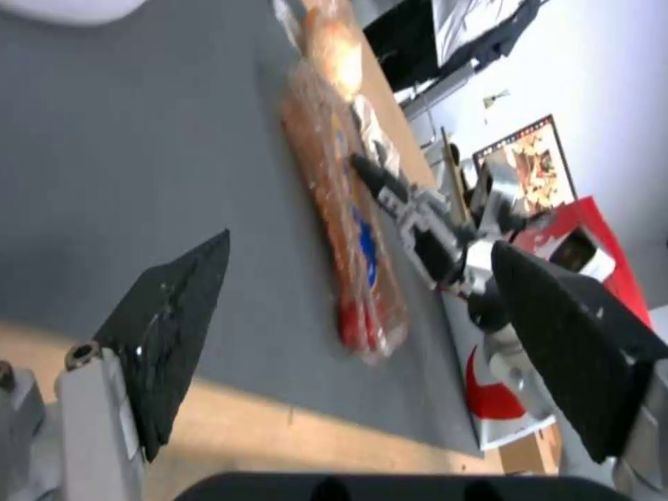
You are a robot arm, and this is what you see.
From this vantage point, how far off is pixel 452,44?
185.2 cm
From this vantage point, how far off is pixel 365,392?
29.8 cm
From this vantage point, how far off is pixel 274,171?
26.8 cm
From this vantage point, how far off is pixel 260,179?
24.8 cm
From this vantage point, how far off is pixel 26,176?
12.2 cm
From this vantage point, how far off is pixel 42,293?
11.7 cm
